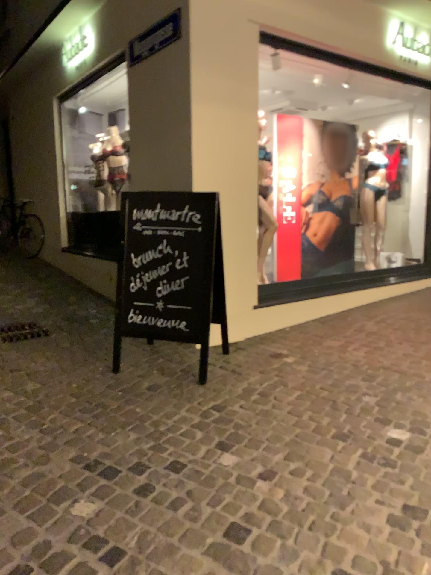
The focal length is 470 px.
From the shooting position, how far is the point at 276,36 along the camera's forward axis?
3.88 m

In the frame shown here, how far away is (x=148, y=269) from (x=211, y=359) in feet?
2.83

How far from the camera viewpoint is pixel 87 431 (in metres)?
2.47

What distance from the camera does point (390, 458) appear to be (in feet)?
7.19

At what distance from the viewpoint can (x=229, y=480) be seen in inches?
80.4

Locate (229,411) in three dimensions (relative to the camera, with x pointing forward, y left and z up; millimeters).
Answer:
(2689, -82, -743)

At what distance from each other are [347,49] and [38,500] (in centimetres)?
440

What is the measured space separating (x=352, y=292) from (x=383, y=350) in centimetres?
133

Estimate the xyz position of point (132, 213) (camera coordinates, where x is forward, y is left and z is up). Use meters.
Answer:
(3.20, 0.56, 0.46)

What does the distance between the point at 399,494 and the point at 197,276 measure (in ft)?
5.49

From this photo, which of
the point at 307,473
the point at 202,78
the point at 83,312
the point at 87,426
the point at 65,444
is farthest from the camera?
the point at 83,312

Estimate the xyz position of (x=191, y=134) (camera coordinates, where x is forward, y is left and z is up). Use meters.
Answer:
(3.46, 0.18, 1.08)

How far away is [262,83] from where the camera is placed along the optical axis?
493 cm

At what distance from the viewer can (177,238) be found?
309cm

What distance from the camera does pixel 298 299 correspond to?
14.6 feet

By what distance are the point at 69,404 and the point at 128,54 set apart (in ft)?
9.99

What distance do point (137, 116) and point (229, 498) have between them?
3.09 metres

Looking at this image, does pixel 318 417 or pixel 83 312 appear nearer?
pixel 318 417

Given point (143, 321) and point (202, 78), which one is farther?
point (202, 78)

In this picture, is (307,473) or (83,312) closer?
(307,473)

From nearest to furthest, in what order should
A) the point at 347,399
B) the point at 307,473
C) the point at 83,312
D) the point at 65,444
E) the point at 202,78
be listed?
the point at 307,473
the point at 65,444
the point at 347,399
the point at 202,78
the point at 83,312

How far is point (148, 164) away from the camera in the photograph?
3924 mm

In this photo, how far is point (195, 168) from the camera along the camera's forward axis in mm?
3508
